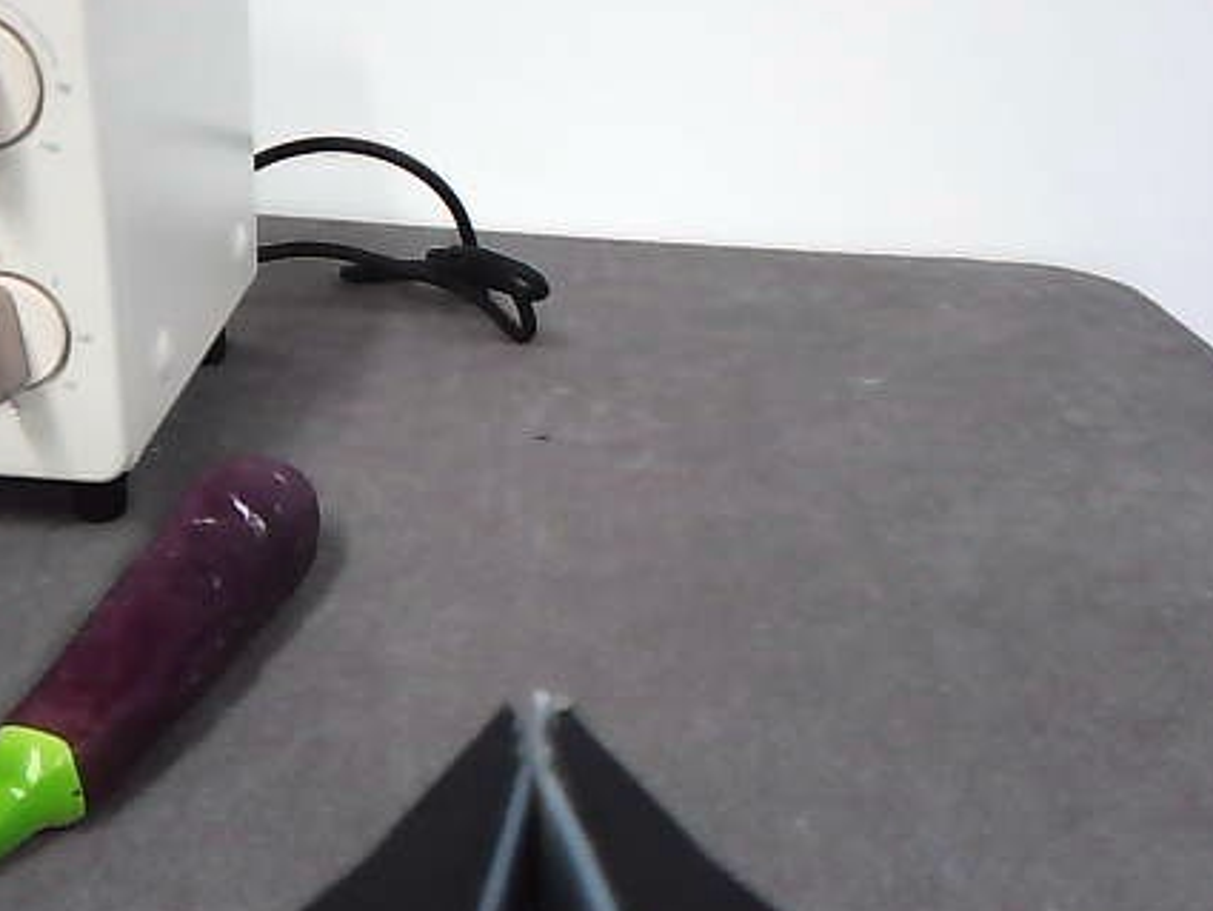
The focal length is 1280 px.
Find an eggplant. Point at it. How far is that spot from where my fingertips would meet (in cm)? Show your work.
Where the fingertips would meet: pixel (543, 735), depth ≈ 13.4 cm
Eggplant: pixel (232, 549), depth ≈ 37.8 cm
Ahead = object depth - fingertip depth = 37.8 - 13.4 = 24.4 cm
Right of the fingertips ≈ -9.2 cm
Down from the fingertips ≈ -0.8 cm
Distance = √(ahead² + right² + down²) = √(24.4² + (-9.2)² + (-0.8)²) = 26.1 cm
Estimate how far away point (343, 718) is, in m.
0.371
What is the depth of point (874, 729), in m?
0.391
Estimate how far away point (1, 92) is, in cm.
36.2
